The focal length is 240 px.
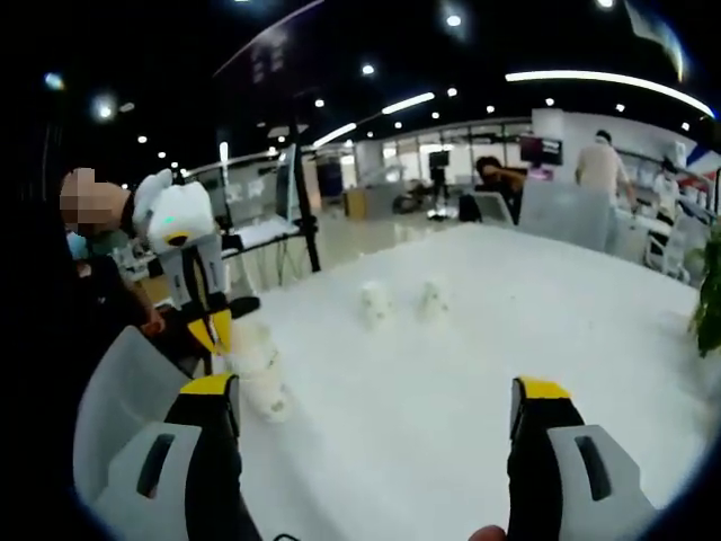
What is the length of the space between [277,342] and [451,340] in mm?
317

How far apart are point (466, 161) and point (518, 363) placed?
599.8 centimetres

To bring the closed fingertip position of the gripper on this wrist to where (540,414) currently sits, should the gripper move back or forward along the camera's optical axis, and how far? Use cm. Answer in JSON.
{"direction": "back", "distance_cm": 6.3}

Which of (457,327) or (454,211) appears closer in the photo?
(457,327)

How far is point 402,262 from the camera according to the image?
2.400 feet

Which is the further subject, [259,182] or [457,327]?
[259,182]

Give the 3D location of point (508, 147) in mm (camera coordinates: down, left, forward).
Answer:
(-2993, -3189, 4393)

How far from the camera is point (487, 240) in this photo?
861mm

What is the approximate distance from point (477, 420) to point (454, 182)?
19.203ft

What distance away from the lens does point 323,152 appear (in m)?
5.363

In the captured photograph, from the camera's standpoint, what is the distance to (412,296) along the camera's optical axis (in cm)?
53.1

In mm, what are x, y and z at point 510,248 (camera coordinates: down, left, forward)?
(-93, -497, 760)

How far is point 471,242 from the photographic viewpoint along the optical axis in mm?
850

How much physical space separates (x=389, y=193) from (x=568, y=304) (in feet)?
17.450

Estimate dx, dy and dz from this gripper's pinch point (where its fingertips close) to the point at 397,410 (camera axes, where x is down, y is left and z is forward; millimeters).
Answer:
(116, -19, 137)

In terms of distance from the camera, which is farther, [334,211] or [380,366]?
[334,211]

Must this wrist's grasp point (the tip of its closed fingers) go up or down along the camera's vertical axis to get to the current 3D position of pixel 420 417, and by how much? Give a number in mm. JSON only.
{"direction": "down", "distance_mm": 119}

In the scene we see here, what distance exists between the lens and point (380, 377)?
1.064 feet

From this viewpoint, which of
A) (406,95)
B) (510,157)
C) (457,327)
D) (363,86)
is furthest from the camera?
(510,157)

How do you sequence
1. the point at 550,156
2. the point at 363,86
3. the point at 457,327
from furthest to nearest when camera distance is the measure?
the point at 363,86
the point at 550,156
the point at 457,327

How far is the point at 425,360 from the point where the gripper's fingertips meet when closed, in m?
0.241

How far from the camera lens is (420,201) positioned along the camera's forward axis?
18.114ft

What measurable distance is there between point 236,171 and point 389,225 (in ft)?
13.615

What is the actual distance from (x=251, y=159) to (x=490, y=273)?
6.277m

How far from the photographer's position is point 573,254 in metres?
0.653

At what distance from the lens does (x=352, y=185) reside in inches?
221.31

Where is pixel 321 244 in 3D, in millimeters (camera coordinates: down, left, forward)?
(-544, 928, 4232)
